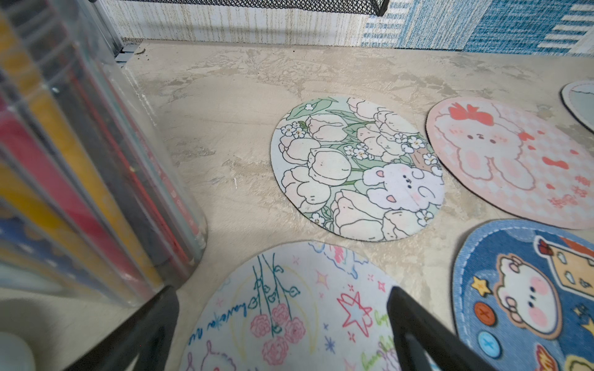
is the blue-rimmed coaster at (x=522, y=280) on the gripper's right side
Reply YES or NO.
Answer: YES
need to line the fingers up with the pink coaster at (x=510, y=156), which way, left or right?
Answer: Right
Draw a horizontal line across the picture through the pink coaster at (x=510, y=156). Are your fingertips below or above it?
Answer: Below
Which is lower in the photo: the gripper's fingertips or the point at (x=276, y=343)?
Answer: The point at (x=276, y=343)
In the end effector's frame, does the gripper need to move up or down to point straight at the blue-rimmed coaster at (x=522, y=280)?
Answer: Down
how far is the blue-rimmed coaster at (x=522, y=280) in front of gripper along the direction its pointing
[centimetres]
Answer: 5 cm
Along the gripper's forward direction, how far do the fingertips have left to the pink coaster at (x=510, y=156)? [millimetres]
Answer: 147 mm
